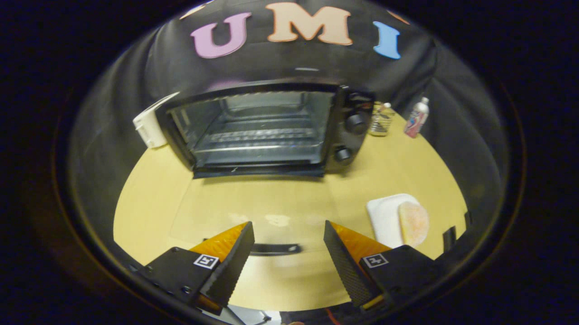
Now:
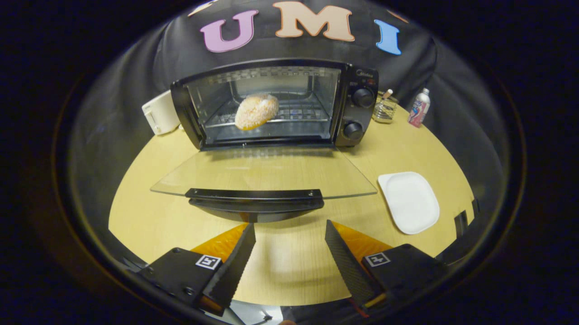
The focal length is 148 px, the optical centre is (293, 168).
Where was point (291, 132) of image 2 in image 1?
[281, 155]
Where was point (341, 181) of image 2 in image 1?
[329, 207]
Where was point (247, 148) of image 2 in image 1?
[237, 172]
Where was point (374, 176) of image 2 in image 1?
[363, 202]
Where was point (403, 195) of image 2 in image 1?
[391, 219]
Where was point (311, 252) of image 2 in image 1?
[298, 274]
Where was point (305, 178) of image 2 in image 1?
[293, 205]
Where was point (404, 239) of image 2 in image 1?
hidden
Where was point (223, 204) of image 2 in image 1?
hidden
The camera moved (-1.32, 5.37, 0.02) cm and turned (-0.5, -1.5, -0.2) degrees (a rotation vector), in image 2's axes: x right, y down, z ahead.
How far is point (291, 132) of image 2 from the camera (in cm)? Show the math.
In image 1: (281, 155)
Lens distortion: too large to triangulate
Depth: about 29.3 cm
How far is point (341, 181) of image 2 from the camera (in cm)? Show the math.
In image 1: (329, 207)
Lens distortion: too large to triangulate
Depth: about 25.5 cm
